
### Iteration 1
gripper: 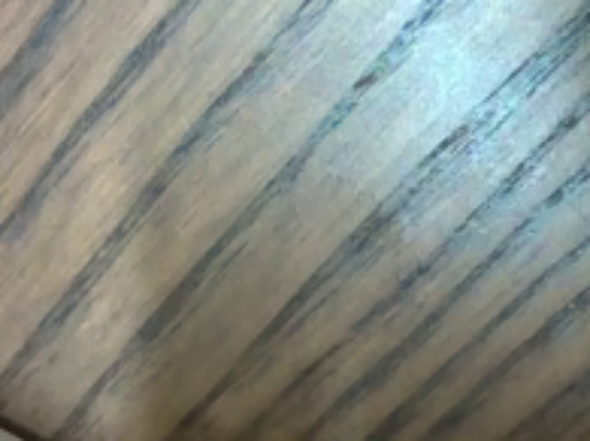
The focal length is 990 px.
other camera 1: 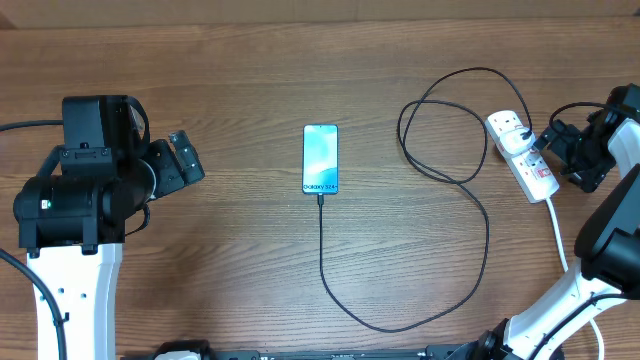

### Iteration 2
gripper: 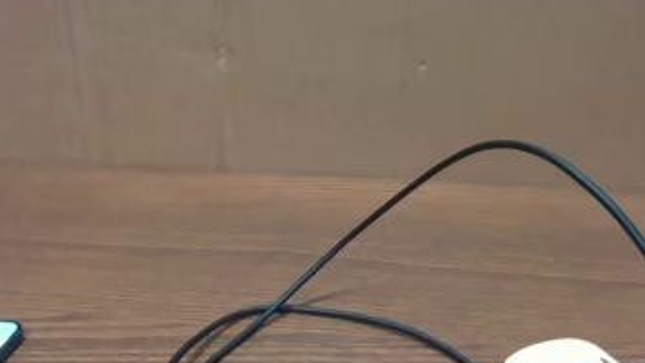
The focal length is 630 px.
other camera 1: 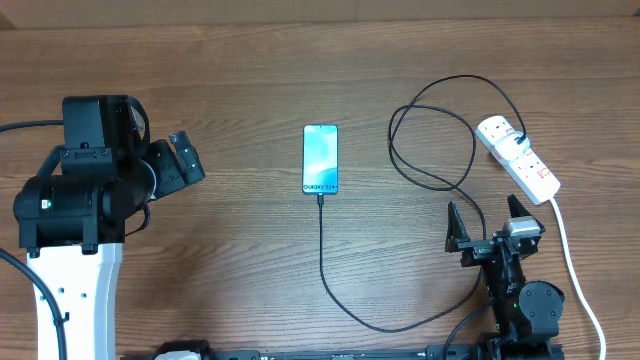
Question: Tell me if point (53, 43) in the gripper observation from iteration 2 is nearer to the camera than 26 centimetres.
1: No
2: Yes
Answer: 1

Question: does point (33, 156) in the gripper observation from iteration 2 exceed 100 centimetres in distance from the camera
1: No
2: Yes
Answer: 1

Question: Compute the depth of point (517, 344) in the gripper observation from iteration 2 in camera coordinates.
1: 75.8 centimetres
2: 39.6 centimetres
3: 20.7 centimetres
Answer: 2

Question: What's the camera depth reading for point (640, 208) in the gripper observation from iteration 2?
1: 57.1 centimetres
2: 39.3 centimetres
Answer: 1

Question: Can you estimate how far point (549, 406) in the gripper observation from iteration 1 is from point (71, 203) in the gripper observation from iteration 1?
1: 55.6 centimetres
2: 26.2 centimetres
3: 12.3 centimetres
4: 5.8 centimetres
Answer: 4

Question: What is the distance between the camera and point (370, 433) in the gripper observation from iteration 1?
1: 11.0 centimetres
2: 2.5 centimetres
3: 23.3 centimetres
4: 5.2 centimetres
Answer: 1

